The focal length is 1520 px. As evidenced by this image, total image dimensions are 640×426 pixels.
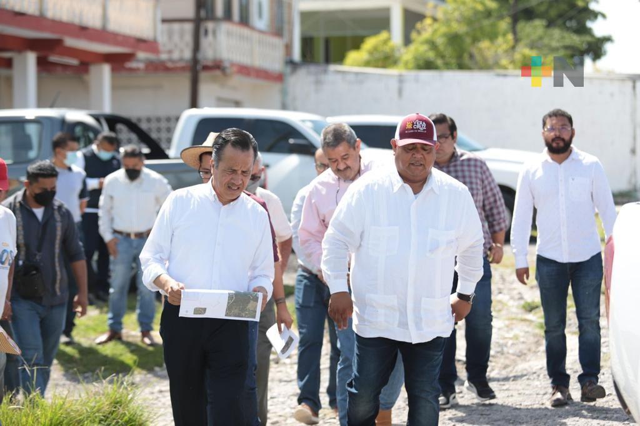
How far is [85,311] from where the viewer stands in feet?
38.7

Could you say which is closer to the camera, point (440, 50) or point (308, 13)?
point (440, 50)

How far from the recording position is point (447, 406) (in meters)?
11.1

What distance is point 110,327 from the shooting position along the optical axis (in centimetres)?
1565

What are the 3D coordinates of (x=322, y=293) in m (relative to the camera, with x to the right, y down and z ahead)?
(0.02, 0.57, 10.64)

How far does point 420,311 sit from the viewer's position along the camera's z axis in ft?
25.2

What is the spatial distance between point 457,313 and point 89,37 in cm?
2086

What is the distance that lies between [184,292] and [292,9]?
1345 inches

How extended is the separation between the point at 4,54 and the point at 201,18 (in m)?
8.12

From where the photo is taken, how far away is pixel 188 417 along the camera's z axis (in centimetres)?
773

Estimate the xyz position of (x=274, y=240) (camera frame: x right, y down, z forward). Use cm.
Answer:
(-26, 16, 883)

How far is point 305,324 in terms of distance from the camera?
10679mm

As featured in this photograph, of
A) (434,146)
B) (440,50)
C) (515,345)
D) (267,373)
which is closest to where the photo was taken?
(434,146)

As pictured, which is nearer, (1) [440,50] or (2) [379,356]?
(2) [379,356]

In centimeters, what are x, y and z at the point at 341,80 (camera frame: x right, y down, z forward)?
(52, -322, 3693)

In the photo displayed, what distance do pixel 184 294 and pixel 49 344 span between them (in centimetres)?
442

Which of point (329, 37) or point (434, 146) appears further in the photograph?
point (329, 37)

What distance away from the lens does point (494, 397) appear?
444 inches

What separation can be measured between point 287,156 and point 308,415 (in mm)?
11337

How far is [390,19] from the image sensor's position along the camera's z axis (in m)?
50.1

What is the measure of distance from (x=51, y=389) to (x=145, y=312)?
242 centimetres

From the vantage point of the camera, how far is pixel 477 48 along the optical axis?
42.6m

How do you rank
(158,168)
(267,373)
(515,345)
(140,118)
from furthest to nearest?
(140,118) > (158,168) > (515,345) > (267,373)
